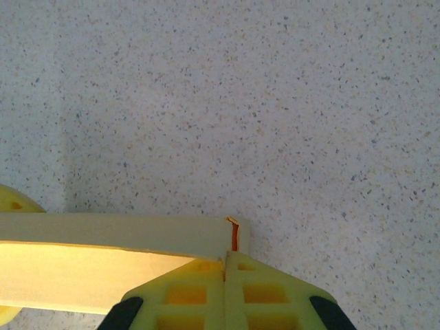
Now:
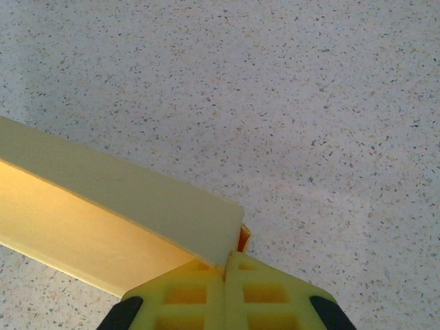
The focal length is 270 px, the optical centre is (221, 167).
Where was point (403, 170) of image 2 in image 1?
out of view
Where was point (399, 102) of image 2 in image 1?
out of view
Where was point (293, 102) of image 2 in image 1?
[341, 131]
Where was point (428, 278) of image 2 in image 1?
out of view
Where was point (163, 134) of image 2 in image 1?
[205, 144]
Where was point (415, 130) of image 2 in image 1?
out of view
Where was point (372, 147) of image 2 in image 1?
[415, 192]
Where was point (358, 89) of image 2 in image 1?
[413, 126]
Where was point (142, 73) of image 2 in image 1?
[192, 77]
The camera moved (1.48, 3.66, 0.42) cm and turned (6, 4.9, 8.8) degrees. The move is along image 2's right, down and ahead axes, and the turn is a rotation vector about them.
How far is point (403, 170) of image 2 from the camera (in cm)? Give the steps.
Match in image 1: out of view, so can't triangulate
Estimated depth ≈ 21.1 cm
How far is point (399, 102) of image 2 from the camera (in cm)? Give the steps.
Match in image 1: out of view, so can't triangulate
Estimated depth ≈ 23.0 cm
